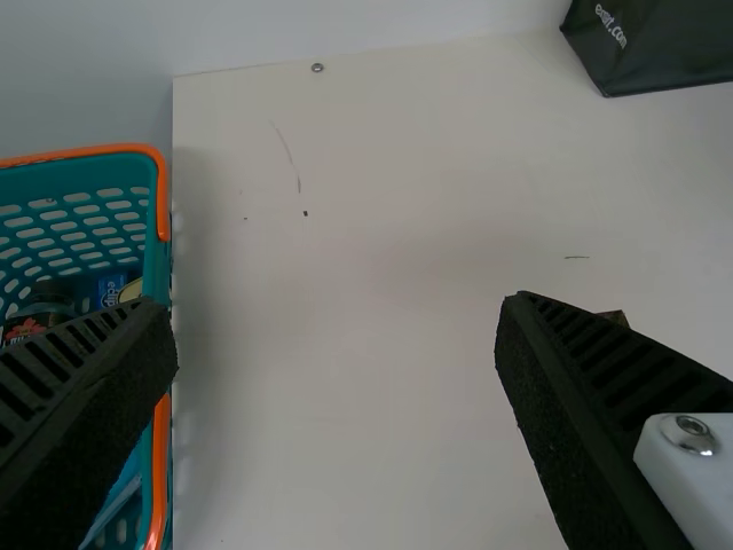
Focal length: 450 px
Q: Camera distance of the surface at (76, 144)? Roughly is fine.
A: I'd estimate 57 cm.
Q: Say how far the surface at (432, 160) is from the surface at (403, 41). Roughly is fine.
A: The distance is about 18 cm.
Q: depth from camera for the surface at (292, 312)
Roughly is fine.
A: Somewhere near 39 cm.
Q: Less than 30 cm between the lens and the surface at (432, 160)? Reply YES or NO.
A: NO
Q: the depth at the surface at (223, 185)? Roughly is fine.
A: It's 45 cm away.
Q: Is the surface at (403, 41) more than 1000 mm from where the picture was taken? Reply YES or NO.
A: NO
